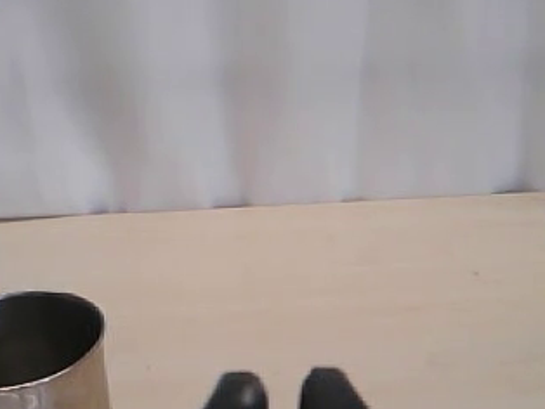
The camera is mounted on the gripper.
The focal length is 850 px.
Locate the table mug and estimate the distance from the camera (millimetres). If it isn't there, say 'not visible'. <21, 404>, 365 millimeters
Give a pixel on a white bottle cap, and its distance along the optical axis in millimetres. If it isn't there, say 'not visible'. not visible
